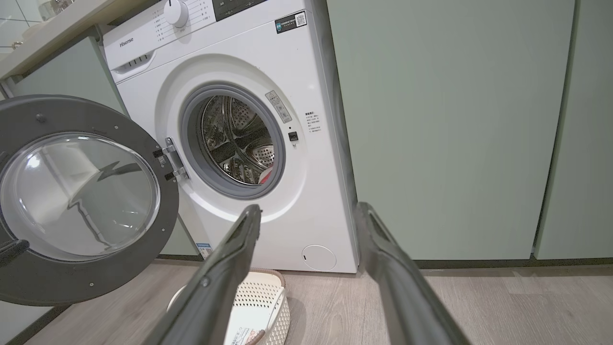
| depth at the white washing machine @ (268, 62) (centimetres) | 52.4 |
| nearest pick (the cream basket @ (261, 296), point (47, 135)) | point (47, 135) |
| point (147, 271) range from camera (centimetres) | 107.1 |
| depth at point (320, 113) (centimetres) | 54.1 |
